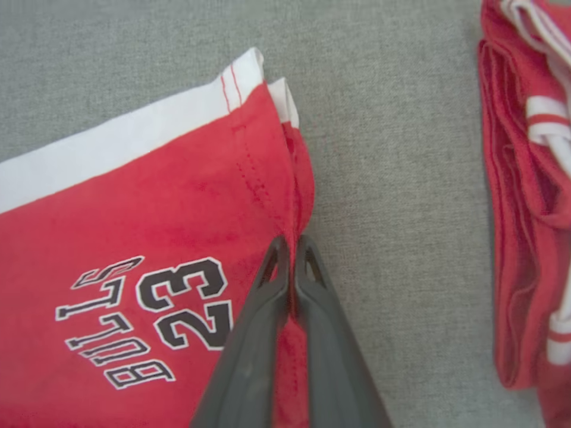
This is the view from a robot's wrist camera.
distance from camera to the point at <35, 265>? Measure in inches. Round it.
About 5 inches from the camera.
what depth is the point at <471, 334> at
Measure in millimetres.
I'd estimate 112 millimetres.
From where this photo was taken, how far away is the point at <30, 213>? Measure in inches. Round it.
About 6 inches from the camera.
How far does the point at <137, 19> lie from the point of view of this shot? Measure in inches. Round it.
Depth: 6 inches.
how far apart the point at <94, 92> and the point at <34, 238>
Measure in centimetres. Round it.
It's about 8 centimetres.
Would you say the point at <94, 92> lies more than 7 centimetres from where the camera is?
Yes.
